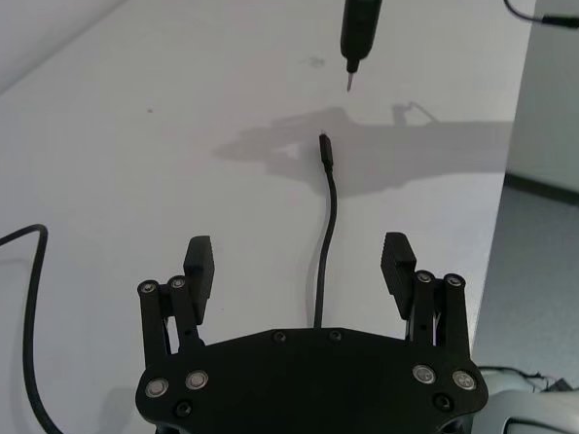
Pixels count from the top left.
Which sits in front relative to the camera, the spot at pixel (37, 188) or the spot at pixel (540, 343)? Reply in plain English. Should be the spot at pixel (37, 188).
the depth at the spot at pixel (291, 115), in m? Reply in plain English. Maybe 0.413 m.
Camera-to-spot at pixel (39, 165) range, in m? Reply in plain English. About 0.398 m from the camera.
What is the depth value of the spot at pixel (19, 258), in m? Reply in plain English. Maybe 0.350 m.
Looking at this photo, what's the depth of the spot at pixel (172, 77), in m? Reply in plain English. The spot at pixel (172, 77) sits about 0.471 m away.
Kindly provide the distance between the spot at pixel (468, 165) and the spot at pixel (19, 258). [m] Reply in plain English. Around 0.425 m.
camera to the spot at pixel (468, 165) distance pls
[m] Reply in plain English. Estimated at 0.353 m.
